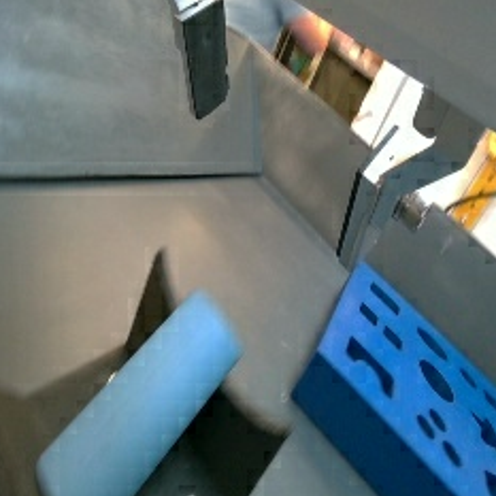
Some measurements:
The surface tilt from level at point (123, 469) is 46°.
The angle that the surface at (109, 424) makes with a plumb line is 54°.
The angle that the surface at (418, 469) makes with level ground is 89°.
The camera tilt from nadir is 62°.
